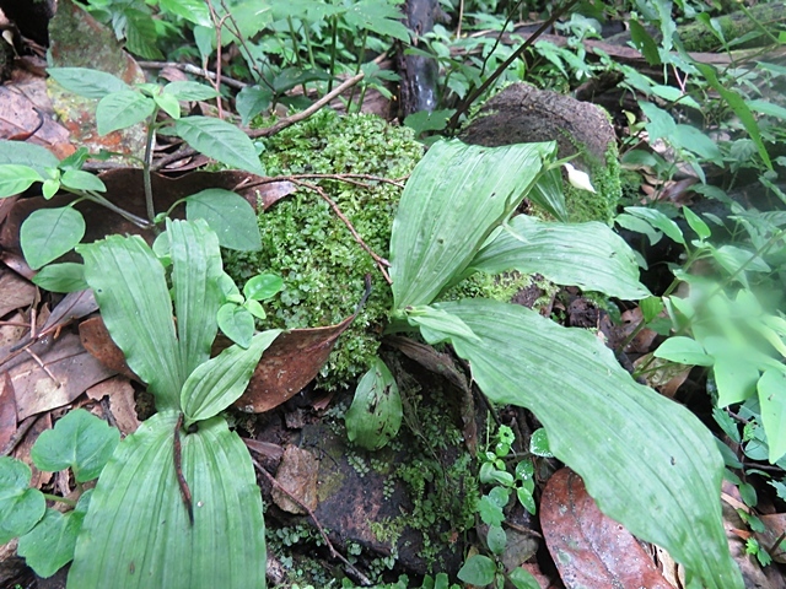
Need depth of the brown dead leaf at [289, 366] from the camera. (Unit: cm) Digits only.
34.6

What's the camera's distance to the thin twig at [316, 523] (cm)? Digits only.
33.2

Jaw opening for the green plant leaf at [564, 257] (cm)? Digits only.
4.1

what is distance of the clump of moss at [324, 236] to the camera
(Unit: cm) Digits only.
40.7

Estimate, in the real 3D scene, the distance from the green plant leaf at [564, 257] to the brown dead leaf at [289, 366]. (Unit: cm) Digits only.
19.5

